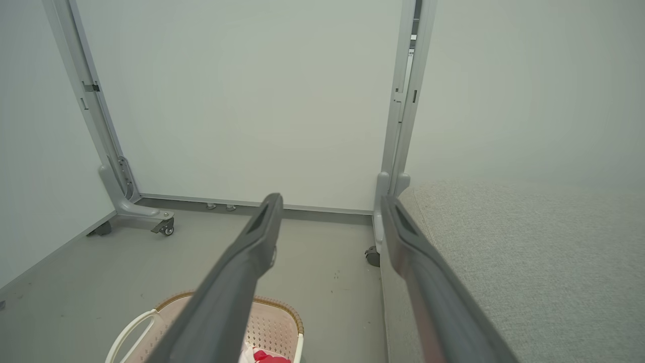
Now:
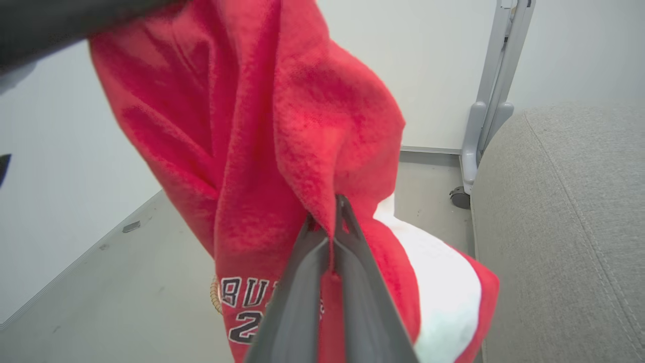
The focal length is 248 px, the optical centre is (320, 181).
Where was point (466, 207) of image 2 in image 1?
[378, 266]
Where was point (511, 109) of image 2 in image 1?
[408, 179]
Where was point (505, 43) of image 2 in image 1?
[399, 126]
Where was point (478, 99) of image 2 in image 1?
[383, 169]
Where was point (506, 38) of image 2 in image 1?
[399, 123]
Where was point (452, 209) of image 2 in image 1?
[368, 268]
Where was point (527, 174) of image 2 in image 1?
hidden
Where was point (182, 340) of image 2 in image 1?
out of view
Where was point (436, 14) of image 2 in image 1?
[345, 100]
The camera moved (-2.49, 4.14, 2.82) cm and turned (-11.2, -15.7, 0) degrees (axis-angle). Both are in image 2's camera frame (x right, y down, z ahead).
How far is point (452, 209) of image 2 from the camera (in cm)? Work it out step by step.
Same point in image 1: (368, 268)
Lens distortion: small
Corrected for the turn = (368, 268) rotated by (11.2, 15.7, 0) degrees = (440, 222)
Shift in y = 222 - 209 = 13 px
Pixels from centre = 222 - 181 = 41 px
Depth = (focal length * move down - pixels from centre * move ahead) / shift = (248 * 4.14 - 41 * 2.82) / 13 = (1026.72 - 115.62) / 13 = 911.1 / 13 = 70.1 cm
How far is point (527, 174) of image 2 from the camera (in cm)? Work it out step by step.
Same point in image 1: hidden, so can't triangulate
Depth ≈ 33.8 cm
